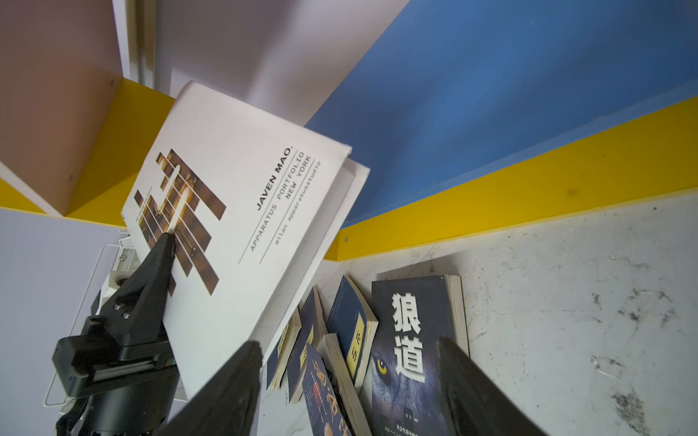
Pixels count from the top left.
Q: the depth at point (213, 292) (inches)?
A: 6.4
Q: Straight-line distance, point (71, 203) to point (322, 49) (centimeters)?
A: 37.5
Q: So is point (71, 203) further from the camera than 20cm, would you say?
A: Yes.
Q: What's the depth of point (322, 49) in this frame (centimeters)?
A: 37.6
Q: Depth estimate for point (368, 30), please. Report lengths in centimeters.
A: 35.2
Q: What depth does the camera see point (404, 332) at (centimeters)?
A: 31.6
